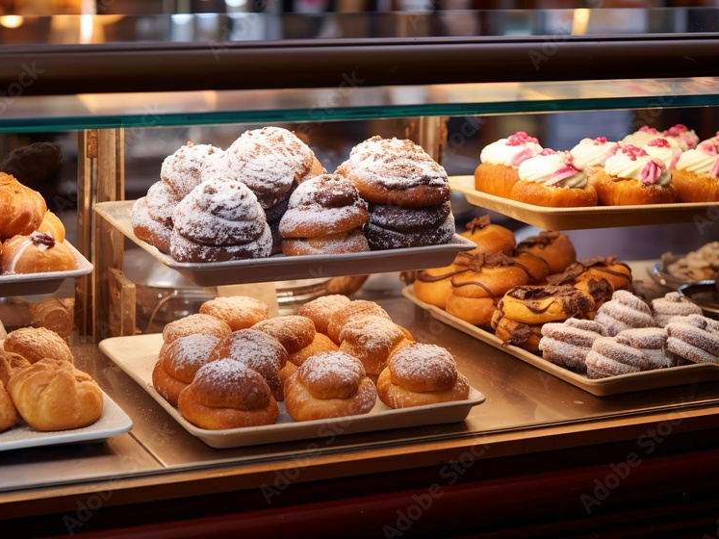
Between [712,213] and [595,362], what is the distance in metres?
0.55

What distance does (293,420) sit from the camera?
6.57ft

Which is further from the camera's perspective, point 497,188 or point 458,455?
point 497,188

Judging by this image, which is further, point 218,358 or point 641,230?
point 641,230

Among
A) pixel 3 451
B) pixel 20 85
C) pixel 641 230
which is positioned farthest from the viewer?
pixel 641 230

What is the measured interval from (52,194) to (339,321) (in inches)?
29.4

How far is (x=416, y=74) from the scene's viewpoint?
5.83ft

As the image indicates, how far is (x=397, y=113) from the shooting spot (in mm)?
1829

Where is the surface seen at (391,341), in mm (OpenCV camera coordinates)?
(73, 164, 2230)

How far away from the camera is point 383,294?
9.88 ft

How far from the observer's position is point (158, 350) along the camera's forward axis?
7.82 feet

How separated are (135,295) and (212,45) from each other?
1004mm

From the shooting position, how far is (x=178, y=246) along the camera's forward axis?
1890 millimetres

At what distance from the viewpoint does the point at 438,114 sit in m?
1.89

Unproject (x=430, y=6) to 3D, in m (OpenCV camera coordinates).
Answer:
(0.38, -1.41, 5.20)

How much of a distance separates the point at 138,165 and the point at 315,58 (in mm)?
5047

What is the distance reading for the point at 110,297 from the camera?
2.46 metres

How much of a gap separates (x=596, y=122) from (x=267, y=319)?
237 inches

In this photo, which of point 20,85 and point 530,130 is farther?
point 530,130

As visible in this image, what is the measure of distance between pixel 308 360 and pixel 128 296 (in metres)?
0.64

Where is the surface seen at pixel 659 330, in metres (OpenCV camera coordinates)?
(0.73, 0.15, 2.36)

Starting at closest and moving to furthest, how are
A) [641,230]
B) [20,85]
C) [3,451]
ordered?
[20,85] < [3,451] < [641,230]

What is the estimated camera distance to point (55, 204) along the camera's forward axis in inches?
90.4
